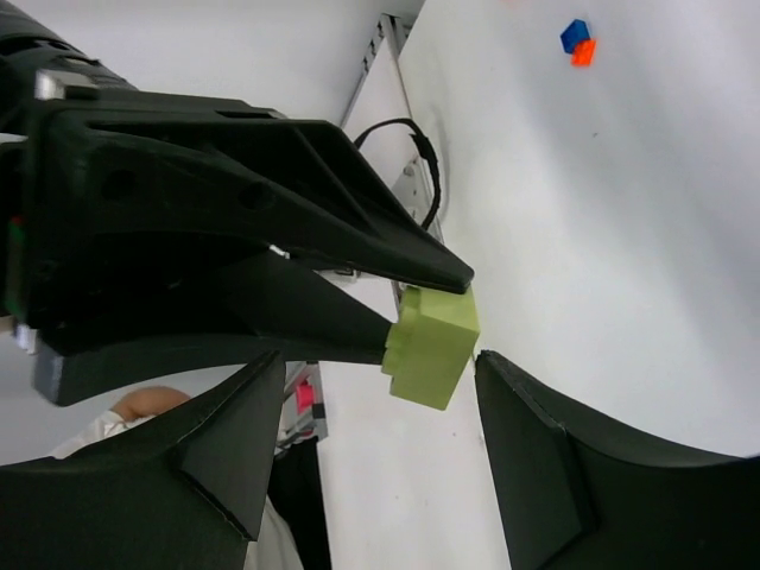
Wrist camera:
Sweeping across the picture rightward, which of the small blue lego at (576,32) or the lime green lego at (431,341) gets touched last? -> The small blue lego
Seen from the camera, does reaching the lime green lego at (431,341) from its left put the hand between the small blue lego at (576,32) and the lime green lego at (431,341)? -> No
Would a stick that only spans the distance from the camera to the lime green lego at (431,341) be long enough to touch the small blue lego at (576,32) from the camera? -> No
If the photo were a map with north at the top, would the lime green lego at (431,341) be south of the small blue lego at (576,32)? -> Yes
